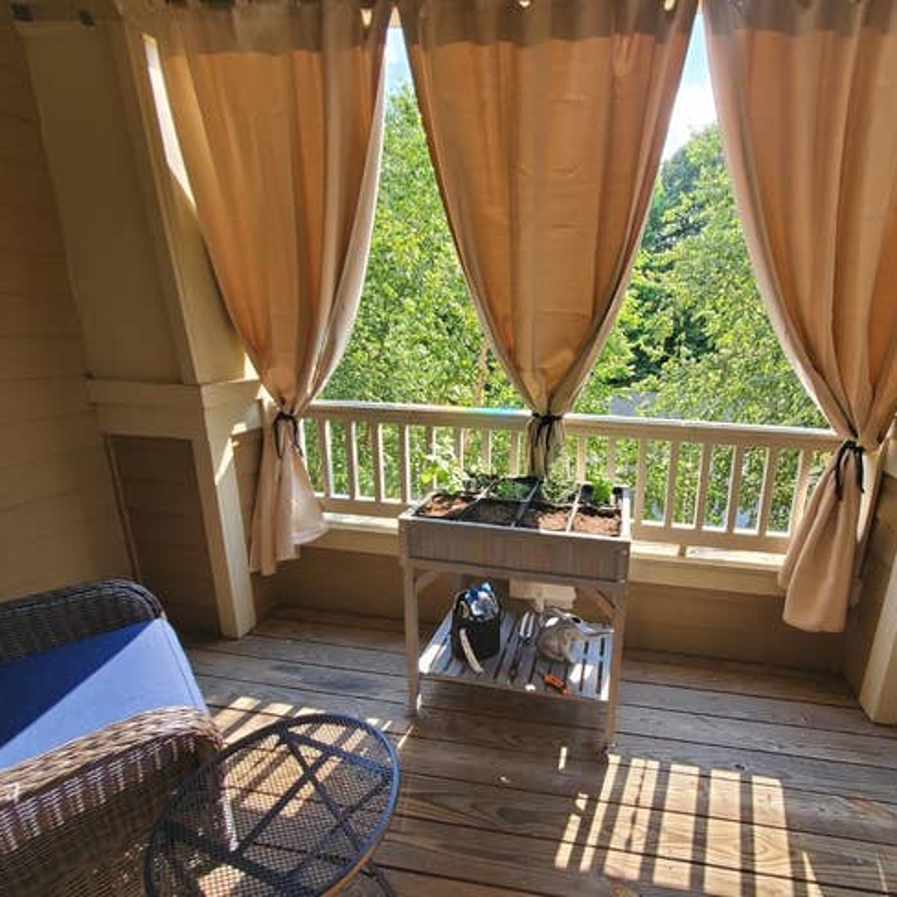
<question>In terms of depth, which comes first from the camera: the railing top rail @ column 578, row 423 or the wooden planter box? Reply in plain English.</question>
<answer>The wooden planter box, it seems.</answer>
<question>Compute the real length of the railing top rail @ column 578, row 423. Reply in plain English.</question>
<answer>I'd guess 7.1 ft.</answer>
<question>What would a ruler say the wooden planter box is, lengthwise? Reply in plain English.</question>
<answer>Around 2.5 ft, longest side.</answer>
